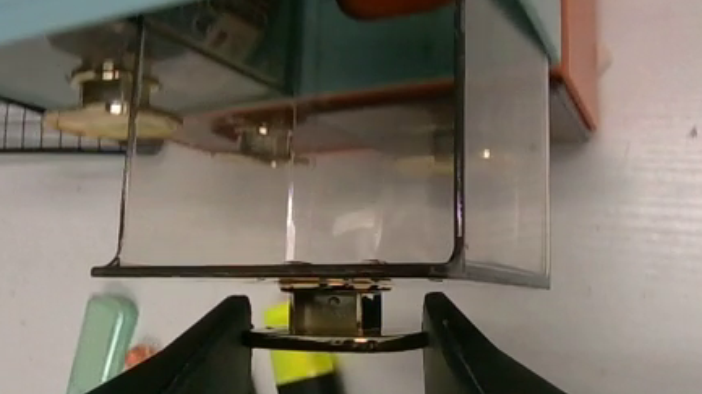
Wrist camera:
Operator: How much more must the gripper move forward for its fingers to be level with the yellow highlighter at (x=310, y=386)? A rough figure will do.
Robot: Only counting the approach direction, the yellow highlighter at (x=310, y=386) is forward of the fingertip plane by 3 cm.
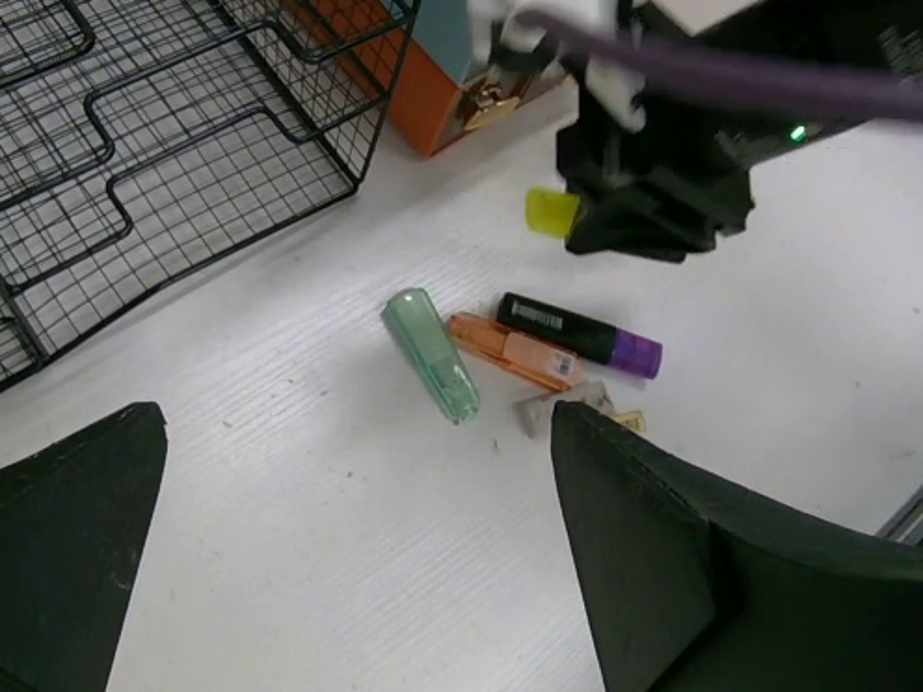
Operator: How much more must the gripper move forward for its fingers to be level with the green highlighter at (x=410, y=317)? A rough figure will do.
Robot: Only counting the approach direction, the green highlighter at (x=410, y=317) is forward of the fingertip plane by 20 cm.
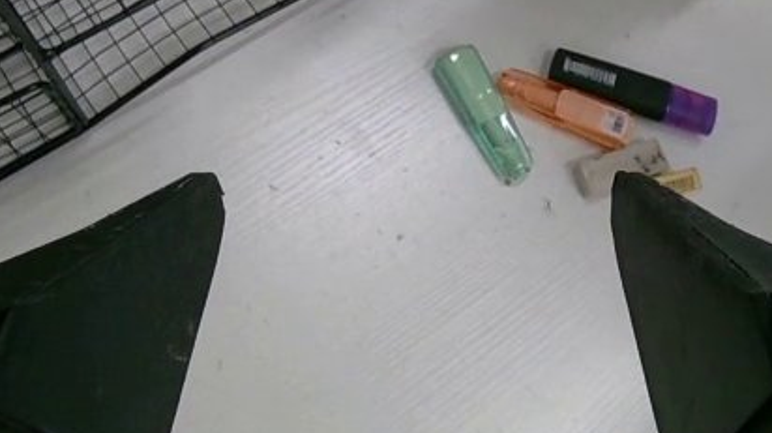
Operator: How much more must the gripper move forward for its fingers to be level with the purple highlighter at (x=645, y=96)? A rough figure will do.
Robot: Only counting the approach direction, the purple highlighter at (x=645, y=96) is forward of the fingertip plane by 20 cm.
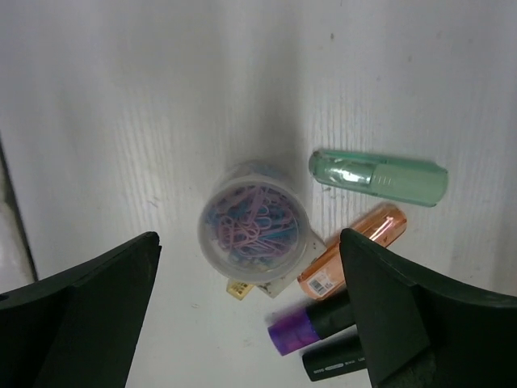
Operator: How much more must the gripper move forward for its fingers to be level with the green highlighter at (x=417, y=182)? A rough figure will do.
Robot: Only counting the approach direction, the green highlighter at (x=417, y=182) is forward of the fingertip plane by 5 cm.
